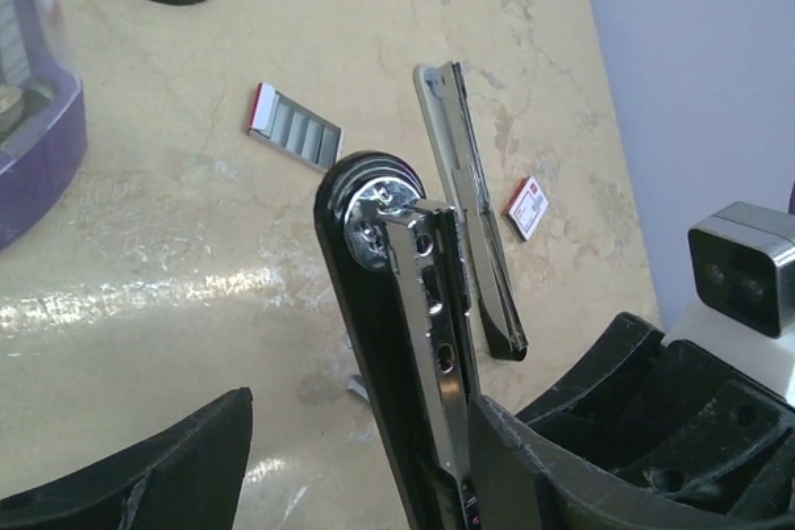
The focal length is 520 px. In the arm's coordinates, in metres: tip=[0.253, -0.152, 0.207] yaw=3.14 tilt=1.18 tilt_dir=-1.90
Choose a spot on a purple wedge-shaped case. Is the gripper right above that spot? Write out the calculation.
Purple wedge-shaped case: at (19, 144)
Where the gripper would land: (165, 418)
Offset right in the picture ≈ -0.089 m
Offset up in the picture ≈ 0.107 m
Picture right, in the arm's axes = (cos(yaw), sin(yaw)) = (cos(3.14), sin(3.14)) = (-1.000, 0.002)
Picture up, in the arm's axes = (-sin(yaw), cos(yaw)) = (-0.002, -1.000)
Move = offset right × picture right + offset up × picture up = -0.089 × (-1.000, 0.002) + 0.107 × (-0.002, -1.000) = (0.089, -0.107) m
New position = tip + move = (0.253, -0.152) + (0.089, -0.107) = (0.342, -0.259) m
Distance to move = √(0.089² + (-0.107)²) = 0.139 m
Lined up (within 0.02 m)? 0.139 ≥ 0.02, so no
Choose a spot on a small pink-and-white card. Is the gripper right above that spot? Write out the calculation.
Small pink-and-white card: at (529, 209)
Where the gripper would land: (165, 418)
Offset right in the picture ≈ 0.345 m
Offset up in the picture ≈ 0.225 m
Picture right, in the arm's axes = (cos(yaw), sin(yaw)) = (cos(3.14), sin(3.14)) = (-1.000, 0.002)
Picture up, in the arm's axes = (-sin(yaw), cos(yaw)) = (-0.002, -1.000)
Move = offset right × picture right + offset up × picture up = 0.345 × (-1.000, 0.002) + 0.225 × (-0.002, -1.000) = (-0.345, -0.224) m
New position = tip + move = (0.253, -0.152) + (-0.345, -0.224) = (-0.092, -0.376) m
Distance to move = √((-0.345)² + (-0.224)²) = 0.411 m
Lined up (within 0.02 m)? 0.411 ≥ 0.02, so no
